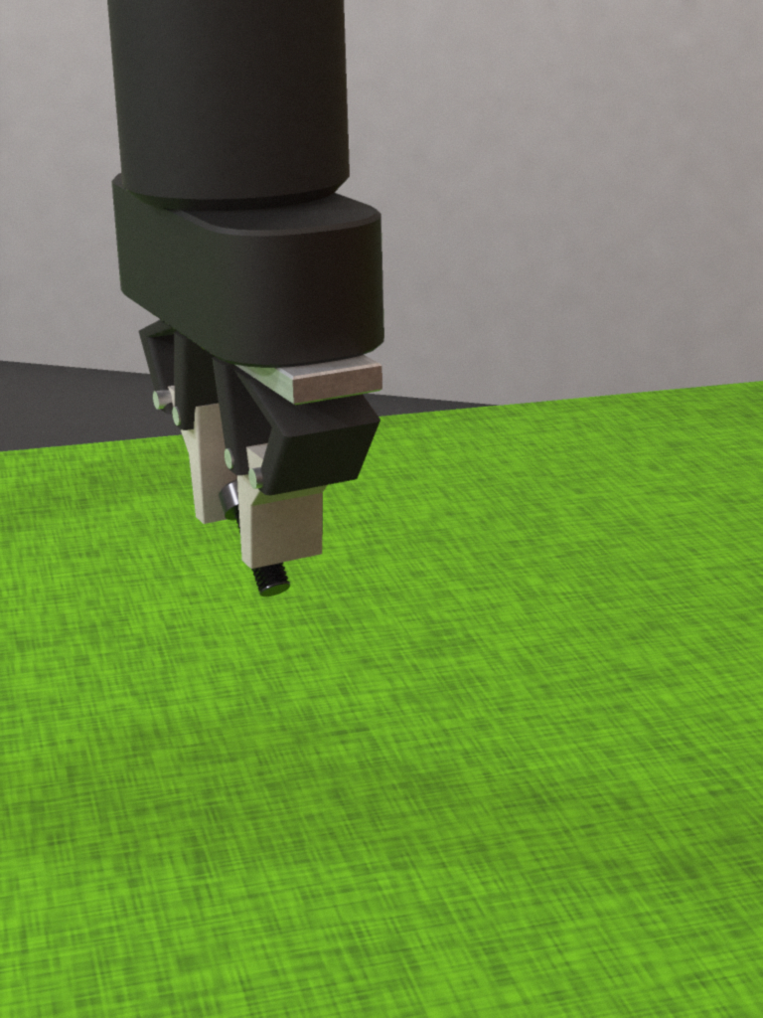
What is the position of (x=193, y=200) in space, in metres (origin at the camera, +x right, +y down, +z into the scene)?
(-0.039, -0.064, 0.340)

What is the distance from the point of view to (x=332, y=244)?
1.070ft

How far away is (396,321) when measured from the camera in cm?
387.1

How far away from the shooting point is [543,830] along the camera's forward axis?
567mm

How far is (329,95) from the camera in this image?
0.34 meters

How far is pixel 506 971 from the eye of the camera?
496mm

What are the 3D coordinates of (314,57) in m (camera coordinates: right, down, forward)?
(-0.014, -0.093, 0.337)

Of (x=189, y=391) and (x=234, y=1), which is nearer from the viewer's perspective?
(x=234, y=1)

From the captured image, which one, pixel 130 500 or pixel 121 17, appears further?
pixel 130 500

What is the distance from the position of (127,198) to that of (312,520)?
0.280 feet

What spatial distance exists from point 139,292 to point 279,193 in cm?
5.5

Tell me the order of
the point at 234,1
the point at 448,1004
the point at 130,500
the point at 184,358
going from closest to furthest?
1. the point at 234,1
2. the point at 184,358
3. the point at 448,1004
4. the point at 130,500

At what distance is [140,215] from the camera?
0.37 meters

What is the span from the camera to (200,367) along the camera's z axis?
1.262 ft

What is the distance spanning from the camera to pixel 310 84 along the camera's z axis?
338 millimetres

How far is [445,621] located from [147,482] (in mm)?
230

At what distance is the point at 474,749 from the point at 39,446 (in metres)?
3.10

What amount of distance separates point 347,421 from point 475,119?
342.0cm

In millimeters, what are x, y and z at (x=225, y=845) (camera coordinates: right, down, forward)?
(-54, 115, 559)

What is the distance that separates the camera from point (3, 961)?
500 millimetres

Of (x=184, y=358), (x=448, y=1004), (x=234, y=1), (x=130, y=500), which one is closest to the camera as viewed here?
(x=234, y=1)

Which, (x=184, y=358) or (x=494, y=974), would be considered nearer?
(x=184, y=358)
